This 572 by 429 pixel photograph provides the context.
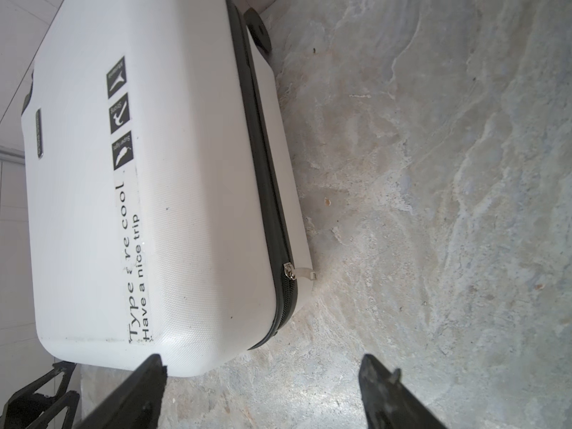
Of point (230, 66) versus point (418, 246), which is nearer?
point (230, 66)

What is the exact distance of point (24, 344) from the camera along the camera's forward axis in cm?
56.1

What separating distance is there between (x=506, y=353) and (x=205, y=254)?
0.28 meters

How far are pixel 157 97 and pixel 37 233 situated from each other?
236 millimetres

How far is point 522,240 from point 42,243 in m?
0.48

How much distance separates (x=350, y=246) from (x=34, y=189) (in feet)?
1.28

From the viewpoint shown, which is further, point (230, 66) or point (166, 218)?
point (230, 66)

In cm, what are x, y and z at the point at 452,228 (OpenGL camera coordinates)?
(16.4, -1.5, -26.4)

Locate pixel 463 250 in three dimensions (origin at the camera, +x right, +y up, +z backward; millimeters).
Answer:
(172, -34, -258)

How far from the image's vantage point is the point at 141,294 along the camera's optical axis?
152 mm

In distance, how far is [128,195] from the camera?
0.538 ft

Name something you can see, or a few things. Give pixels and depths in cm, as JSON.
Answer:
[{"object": "luggage", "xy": [167, 204], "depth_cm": 15.3}]

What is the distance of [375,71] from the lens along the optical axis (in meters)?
0.32

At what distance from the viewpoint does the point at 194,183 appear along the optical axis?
16.0cm

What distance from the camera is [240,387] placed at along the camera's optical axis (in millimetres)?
353

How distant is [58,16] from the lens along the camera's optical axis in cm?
24.2

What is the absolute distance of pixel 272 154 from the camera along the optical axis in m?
0.26
